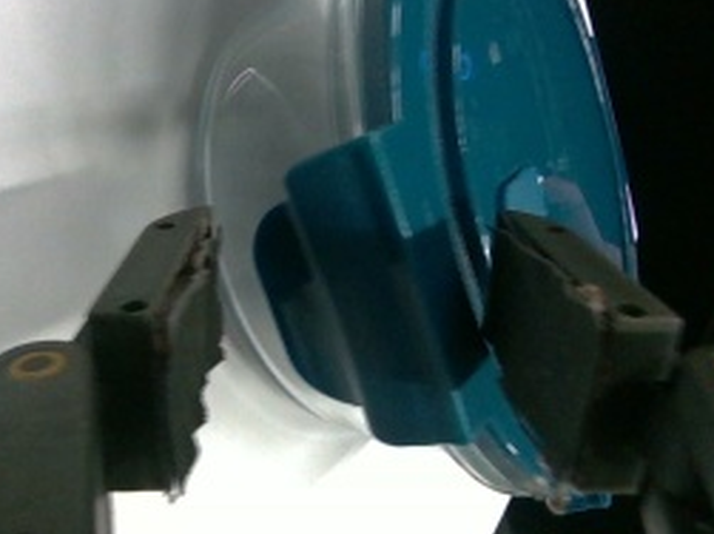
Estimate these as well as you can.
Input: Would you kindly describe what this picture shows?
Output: A clear container with a teal lid is seen close up between the two dark fingers of a gripper, with a pale surface behind it.
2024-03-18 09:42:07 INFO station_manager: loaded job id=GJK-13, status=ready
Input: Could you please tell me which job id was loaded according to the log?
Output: The loaded job id was GJK-13.
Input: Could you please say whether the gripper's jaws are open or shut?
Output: They are open.
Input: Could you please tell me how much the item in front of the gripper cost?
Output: Sorry, the photo can't show that.
Input: Give the 3D distance separating the lid latch seen at 382,305 and pixel 613,384. I need it in cm.
Output: 3.0 centimeters
